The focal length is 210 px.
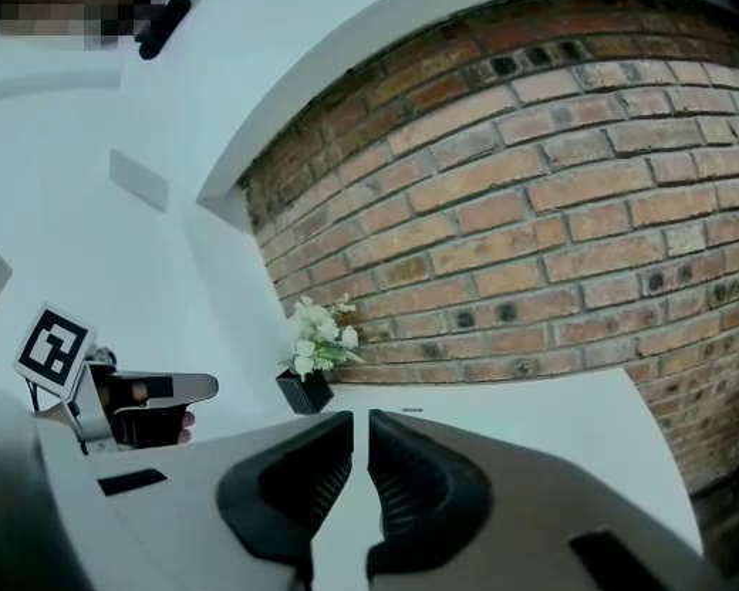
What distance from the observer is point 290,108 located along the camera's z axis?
0.355 meters

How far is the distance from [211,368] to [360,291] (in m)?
0.451

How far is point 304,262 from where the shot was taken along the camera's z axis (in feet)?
1.822

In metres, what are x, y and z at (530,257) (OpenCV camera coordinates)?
(0.273, -0.066, 0.318)

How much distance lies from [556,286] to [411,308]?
276mm

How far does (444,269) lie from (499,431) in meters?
0.305

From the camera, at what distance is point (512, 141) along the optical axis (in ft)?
0.913

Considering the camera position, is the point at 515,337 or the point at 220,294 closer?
the point at 515,337

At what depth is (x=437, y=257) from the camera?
0.396 metres

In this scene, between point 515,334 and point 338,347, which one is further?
point 338,347

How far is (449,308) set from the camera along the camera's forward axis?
410 millimetres

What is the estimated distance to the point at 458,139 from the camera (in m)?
0.317

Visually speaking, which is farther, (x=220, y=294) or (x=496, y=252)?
(x=220, y=294)

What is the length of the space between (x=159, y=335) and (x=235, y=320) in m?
0.210

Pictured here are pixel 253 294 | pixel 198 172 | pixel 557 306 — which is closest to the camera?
pixel 557 306

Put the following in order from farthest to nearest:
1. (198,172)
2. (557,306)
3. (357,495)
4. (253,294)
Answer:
(253,294) > (198,172) > (557,306) > (357,495)

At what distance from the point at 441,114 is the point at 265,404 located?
0.815 m

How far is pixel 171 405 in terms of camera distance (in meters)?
0.134

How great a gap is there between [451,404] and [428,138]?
20.25 inches

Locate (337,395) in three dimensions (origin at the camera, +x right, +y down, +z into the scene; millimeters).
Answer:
(-88, 281, 561)

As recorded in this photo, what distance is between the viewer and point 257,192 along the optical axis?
571mm

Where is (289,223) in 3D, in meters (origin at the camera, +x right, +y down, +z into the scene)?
(-0.215, -0.196, 0.546)

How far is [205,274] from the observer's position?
49.9 centimetres
